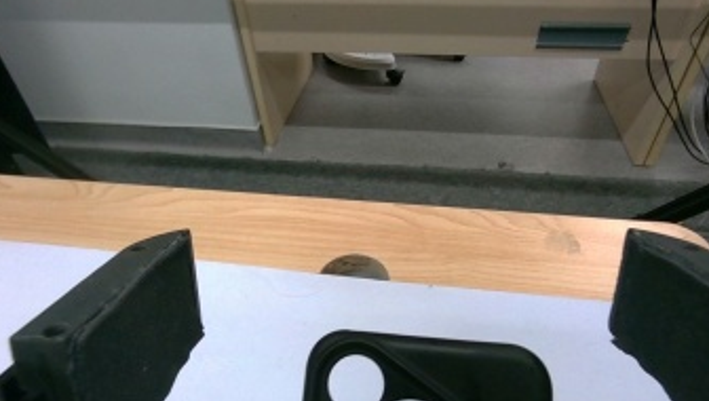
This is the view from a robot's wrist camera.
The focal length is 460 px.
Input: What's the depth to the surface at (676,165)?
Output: That's 4.5 ft.
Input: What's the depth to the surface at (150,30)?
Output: That's 4.4 ft.
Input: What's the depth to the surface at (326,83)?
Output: That's 6.2 ft.
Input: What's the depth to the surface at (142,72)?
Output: That's 4.7 ft.
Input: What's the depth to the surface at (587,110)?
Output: That's 5.4 ft.
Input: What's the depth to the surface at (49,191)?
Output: That's 1.4 ft.
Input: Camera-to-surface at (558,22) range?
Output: 3.8 ft or so.
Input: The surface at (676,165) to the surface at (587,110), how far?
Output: Estimated: 1.2 ft.
